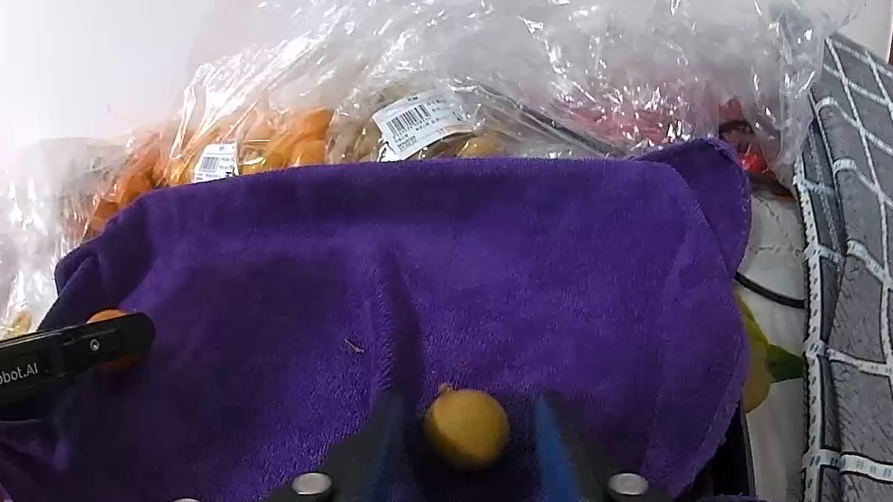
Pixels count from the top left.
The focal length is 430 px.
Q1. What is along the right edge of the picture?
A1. It is a grey fabric with a white checked pattern.

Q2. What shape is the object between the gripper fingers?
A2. It is roughly round, like a ball.

Q3. Quick one: is the small round yellow fruit at pixel [467, 429] under 1 centimetre wide? Write 1 for yes and 0 for no.
A3. 0

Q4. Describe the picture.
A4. A gripper's blurry fingers are around a small yellowish round object over a purple cloth, with clear plastic bags of orange and yellowish items behind it, a black robot part at the left and checked grey fabric at the right.

